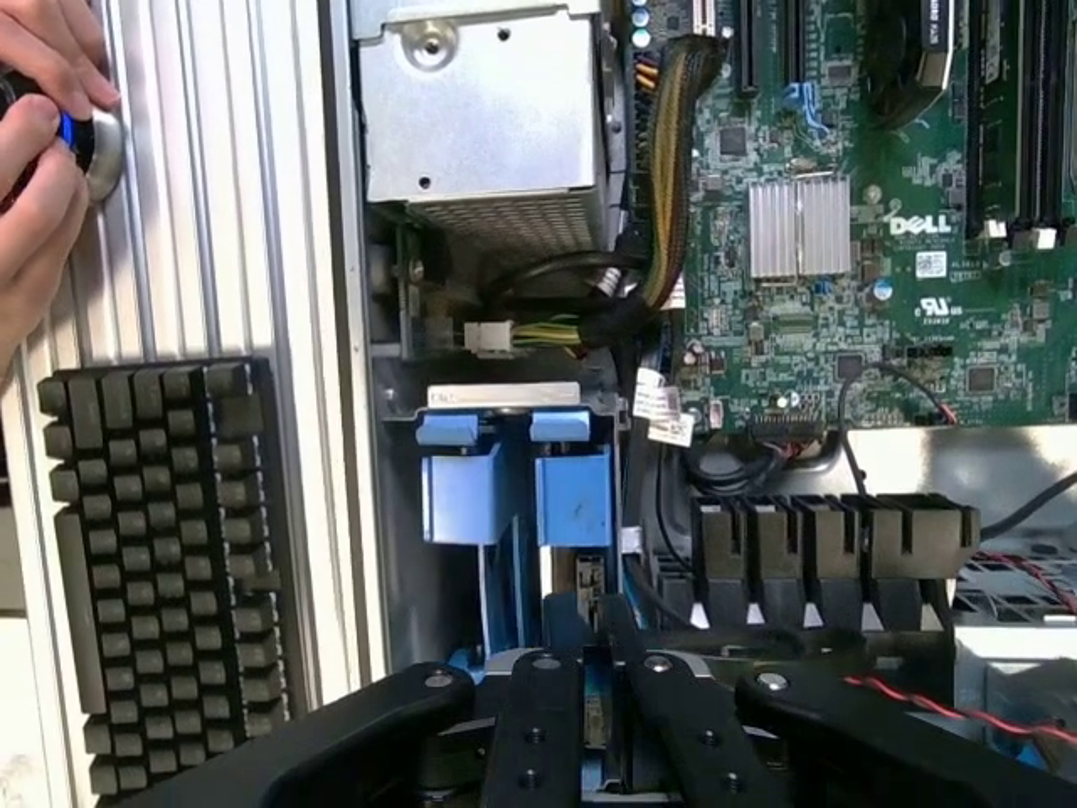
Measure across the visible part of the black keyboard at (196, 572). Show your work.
Physical span ≈ 12.3 cm
Edges: (66, 589), (286, 562)
Apparent span = √((286 - 66)² + (589 - 562)²) = 222 px
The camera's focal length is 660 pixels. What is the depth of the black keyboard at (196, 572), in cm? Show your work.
Depth = focal length × physical span / apparent span = 660 × 12.3 / 222 = 36.6 cm
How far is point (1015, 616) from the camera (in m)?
0.243
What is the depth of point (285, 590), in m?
0.367
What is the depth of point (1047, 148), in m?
0.279
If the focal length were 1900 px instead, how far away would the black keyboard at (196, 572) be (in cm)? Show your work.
Depth = focal length × physical span / apparent span = 1900 × 12.3 / 222 = 105.3 cm
